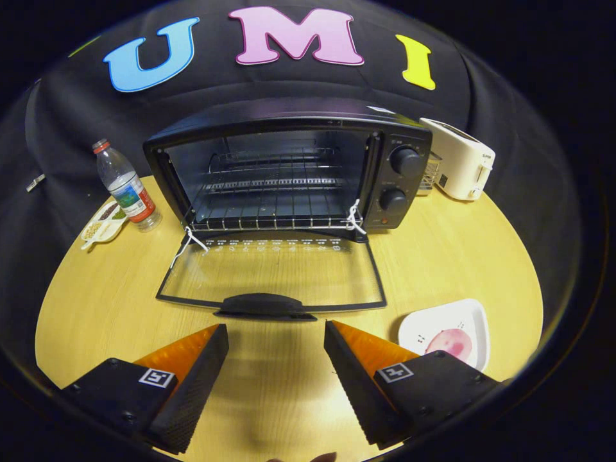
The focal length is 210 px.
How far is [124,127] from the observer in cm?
37.2

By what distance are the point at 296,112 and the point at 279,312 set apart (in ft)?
0.848

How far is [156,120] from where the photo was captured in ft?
1.339

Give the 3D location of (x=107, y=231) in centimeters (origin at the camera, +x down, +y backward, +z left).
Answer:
(-0.4, -30.3, 43.2)

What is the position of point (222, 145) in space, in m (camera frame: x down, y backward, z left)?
(-0.212, -0.388, 0.173)

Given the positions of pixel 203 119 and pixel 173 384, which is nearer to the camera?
pixel 173 384

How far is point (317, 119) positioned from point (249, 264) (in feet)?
0.743

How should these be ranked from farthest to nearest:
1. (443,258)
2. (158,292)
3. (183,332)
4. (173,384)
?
(443,258) → (158,292) → (183,332) → (173,384)

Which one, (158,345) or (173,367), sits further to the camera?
(158,345)

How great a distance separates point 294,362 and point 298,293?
0.326ft

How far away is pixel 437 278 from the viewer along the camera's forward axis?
268 mm

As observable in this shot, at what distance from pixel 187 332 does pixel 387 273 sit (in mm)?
285

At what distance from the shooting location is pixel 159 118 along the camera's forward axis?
0.405 meters

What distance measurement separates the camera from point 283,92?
453 millimetres

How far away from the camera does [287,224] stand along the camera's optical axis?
28.4cm

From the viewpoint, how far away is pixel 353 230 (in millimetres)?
298

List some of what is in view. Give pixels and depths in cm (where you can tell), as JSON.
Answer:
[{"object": "white plate", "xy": [469, 314]}, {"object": "desk", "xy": [450, 256], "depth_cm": 29.3}, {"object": "wire rack", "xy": [270, 183]}]

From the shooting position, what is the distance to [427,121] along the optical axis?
0.389 meters
